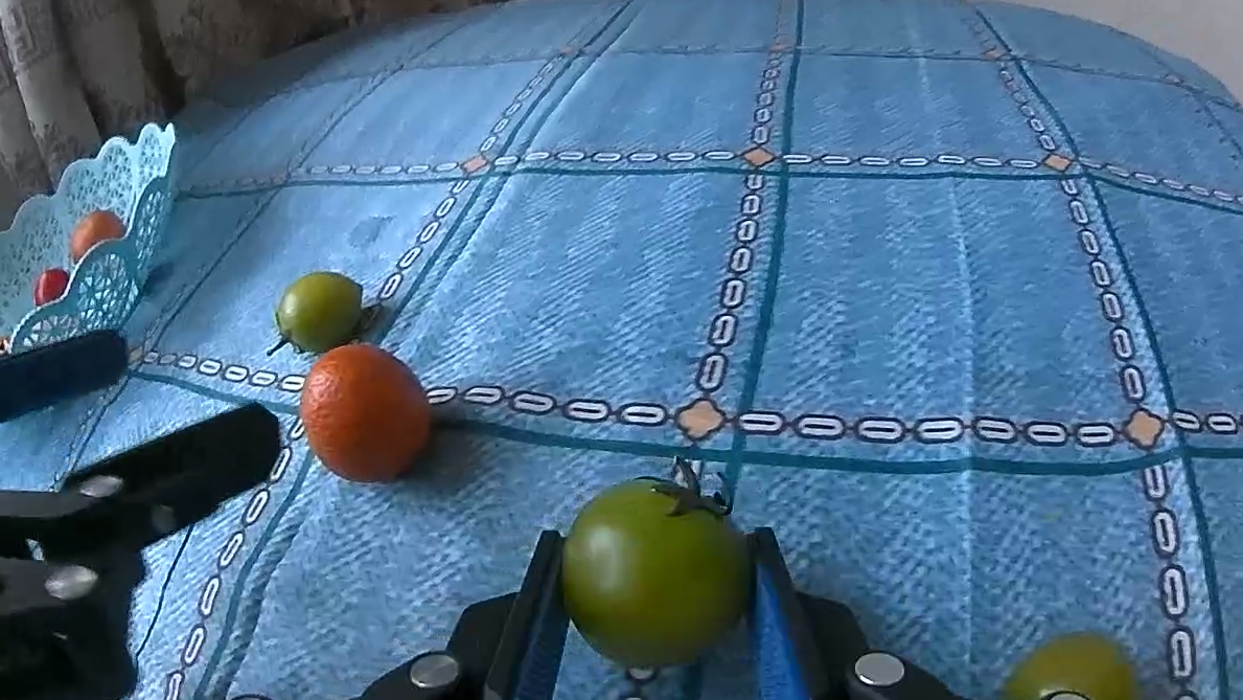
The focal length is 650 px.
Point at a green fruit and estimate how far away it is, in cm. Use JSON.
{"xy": [653, 555], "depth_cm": 9.9}
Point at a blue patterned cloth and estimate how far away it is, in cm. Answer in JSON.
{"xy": [996, 314], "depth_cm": 17.7}
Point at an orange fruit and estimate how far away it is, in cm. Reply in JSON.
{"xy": [363, 404], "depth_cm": 15.1}
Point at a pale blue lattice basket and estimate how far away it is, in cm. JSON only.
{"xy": [125, 182], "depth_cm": 28.6}
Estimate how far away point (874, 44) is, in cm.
31.8
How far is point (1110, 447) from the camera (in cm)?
14.2
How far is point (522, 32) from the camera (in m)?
0.390
